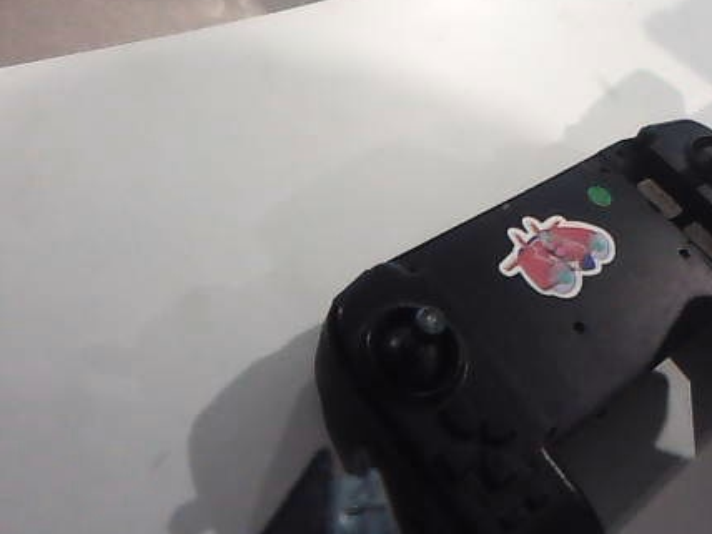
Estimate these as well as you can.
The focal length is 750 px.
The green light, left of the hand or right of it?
Right.
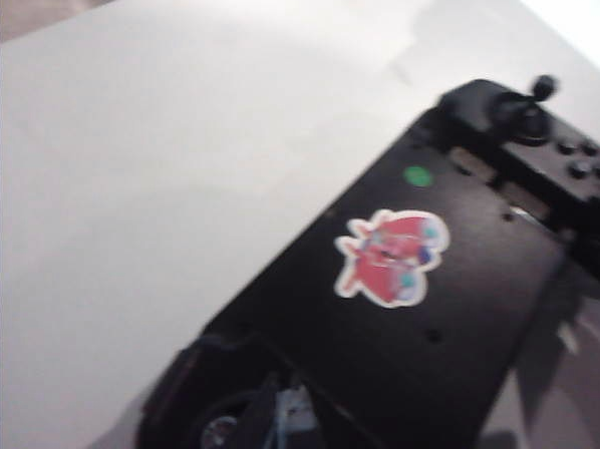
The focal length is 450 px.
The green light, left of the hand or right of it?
Right.
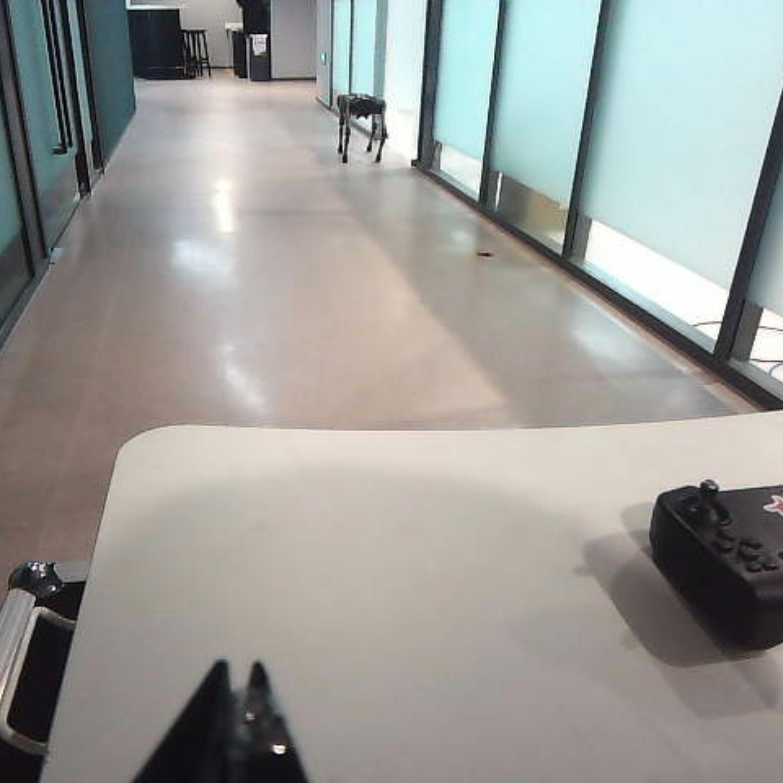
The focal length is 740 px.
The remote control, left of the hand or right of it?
Right.
